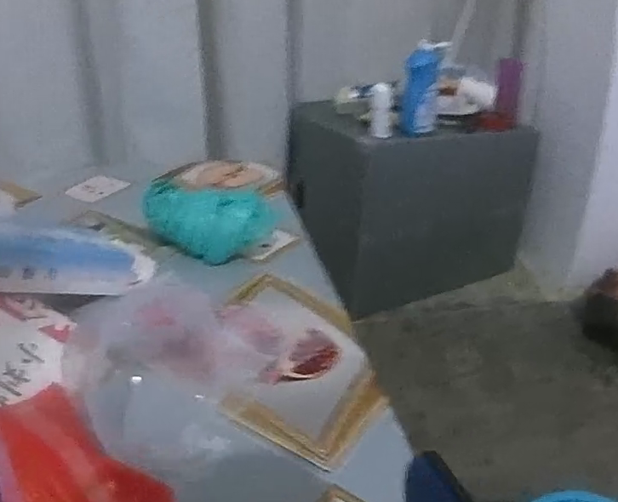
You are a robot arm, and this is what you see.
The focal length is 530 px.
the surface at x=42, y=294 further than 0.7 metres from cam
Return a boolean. false
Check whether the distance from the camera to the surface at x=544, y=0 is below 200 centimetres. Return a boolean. true
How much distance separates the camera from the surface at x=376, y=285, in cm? The camera is 116 centimetres from the surface at x=376, y=285.
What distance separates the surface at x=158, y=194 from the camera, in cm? The camera is 46 centimetres from the surface at x=158, y=194.
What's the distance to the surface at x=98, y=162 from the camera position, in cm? Looks like 124 centimetres.
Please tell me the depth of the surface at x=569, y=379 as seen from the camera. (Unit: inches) Around 41 inches.
